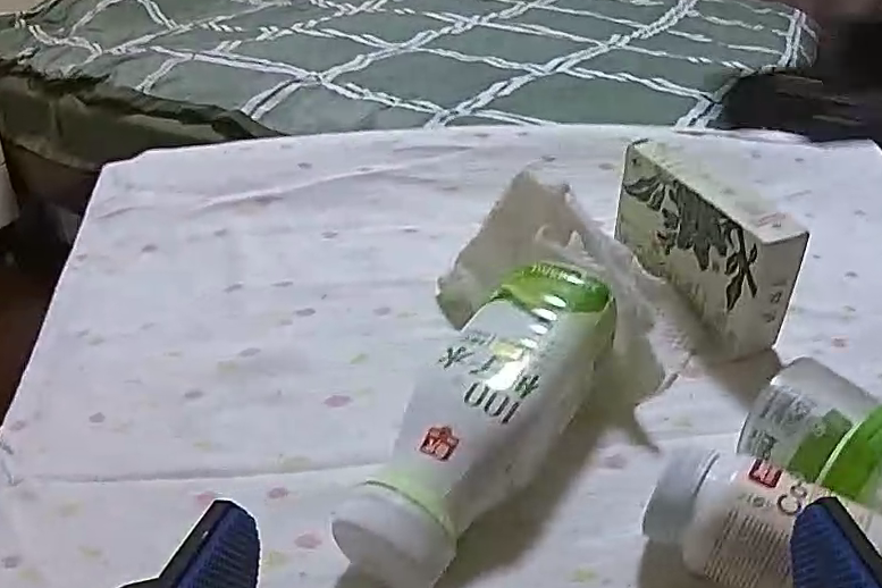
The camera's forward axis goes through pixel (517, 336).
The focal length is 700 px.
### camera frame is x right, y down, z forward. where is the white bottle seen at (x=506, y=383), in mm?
(-3, 20, 246)

